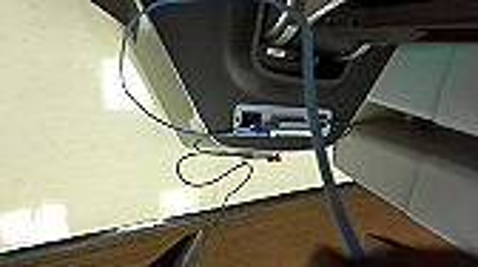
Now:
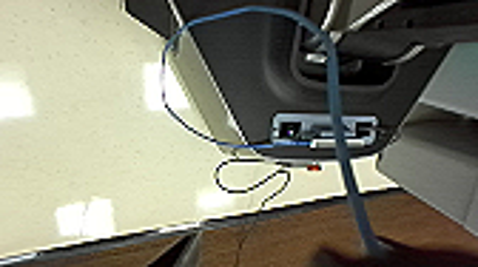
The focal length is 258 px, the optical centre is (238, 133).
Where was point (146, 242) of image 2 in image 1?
[104, 242]
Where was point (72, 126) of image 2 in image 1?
[17, 117]
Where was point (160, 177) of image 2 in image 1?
[119, 173]
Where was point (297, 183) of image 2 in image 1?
[259, 176]
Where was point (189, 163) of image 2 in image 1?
[150, 158]
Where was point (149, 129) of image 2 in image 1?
[106, 122]
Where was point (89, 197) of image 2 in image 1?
[38, 196]
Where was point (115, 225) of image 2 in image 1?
[67, 226]
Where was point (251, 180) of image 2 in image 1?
[215, 175]
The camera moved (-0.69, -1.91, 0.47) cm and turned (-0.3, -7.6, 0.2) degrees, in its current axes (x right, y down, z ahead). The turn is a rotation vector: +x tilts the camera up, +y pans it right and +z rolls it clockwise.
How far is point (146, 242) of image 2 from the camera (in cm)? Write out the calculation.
In image 1: (104, 242)
Lens distortion: small
Corrected for the turn = (104, 242) rotated by (0.3, 7.6, -0.2) degrees = (145, 235)
Shift in y = 235 - 242 = -7 px, too small to triangulate
Depth by eye ≈ 79.9 cm
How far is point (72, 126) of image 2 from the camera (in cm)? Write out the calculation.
In image 1: (17, 117)
Lens distortion: small
Corrected for the turn = (17, 117) rotated by (0.3, 7.6, -0.2) degrees = (70, 118)
Shift in y = 118 - 126 = -8 px, too small to triangulate
Depth by eye ≈ 64.4 cm
